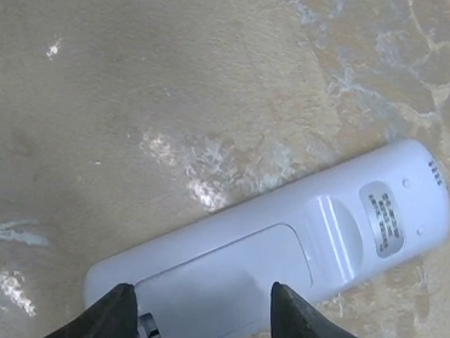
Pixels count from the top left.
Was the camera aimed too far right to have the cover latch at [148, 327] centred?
yes

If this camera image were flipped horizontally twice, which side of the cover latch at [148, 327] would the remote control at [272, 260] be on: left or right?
right

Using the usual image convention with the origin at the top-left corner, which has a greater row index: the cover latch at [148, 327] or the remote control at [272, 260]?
the cover latch

